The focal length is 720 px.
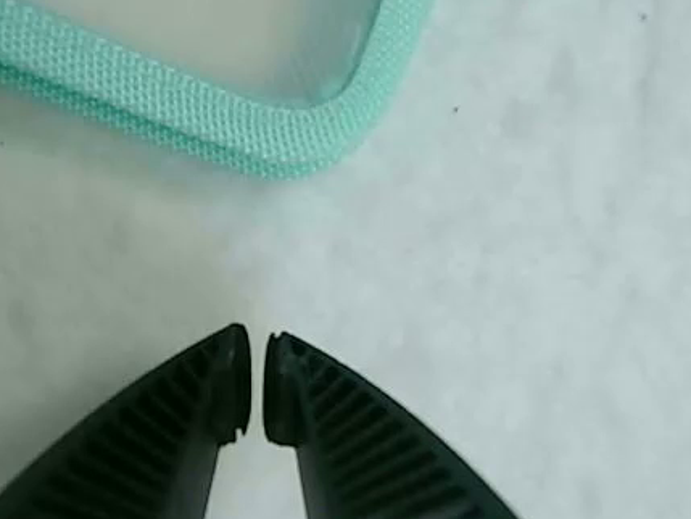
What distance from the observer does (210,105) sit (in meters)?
0.16

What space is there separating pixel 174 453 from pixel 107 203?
0.07 meters

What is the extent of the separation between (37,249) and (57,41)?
4.5 cm

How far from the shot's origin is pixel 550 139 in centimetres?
19.4

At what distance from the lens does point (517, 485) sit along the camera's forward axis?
0.19 meters

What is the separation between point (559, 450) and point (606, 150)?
8.0 centimetres

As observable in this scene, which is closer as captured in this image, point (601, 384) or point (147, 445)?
point (147, 445)

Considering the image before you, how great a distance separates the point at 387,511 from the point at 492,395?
0.319 ft

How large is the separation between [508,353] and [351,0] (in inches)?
3.77

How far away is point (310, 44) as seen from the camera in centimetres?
17.1

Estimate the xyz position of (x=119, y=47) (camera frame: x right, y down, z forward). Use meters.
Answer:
(-0.049, -0.046, 0.155)

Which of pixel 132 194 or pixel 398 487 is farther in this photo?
pixel 132 194

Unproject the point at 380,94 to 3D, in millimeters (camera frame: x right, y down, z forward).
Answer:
(8, -39, 171)

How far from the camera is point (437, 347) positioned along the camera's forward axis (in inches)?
7.21

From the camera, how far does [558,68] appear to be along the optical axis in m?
0.20

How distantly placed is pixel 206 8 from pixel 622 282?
0.13m

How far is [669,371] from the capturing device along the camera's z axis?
0.20 metres

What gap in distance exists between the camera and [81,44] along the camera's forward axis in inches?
5.99

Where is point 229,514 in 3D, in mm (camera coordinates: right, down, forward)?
(-27, 58, 165)

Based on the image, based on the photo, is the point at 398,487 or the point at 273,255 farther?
the point at 273,255

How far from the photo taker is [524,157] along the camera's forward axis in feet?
0.63
